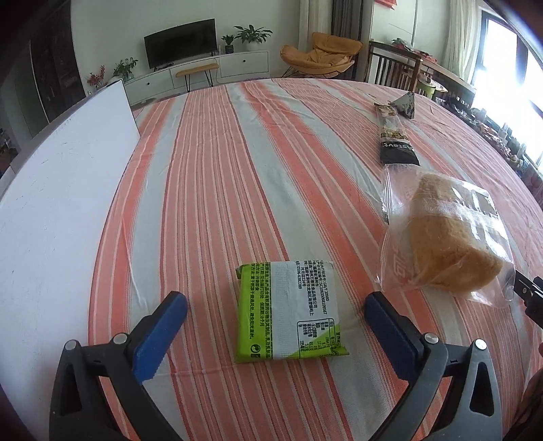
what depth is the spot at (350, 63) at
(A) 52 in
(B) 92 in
(A) 52 in
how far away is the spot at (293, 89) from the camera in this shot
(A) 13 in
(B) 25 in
(A) 13 in
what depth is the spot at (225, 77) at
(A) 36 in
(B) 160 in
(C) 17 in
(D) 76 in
(D) 76 in
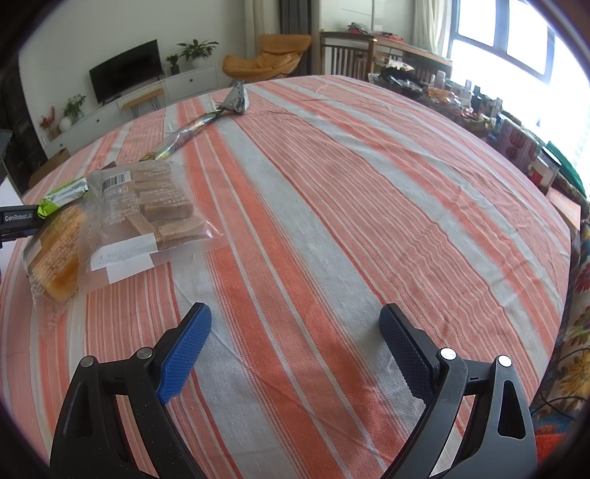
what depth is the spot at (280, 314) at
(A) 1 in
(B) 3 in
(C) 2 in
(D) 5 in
(D) 5 in
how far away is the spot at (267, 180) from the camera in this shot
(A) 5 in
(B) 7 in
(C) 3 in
(B) 7 in
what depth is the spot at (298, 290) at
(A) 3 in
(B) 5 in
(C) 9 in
(B) 5 in
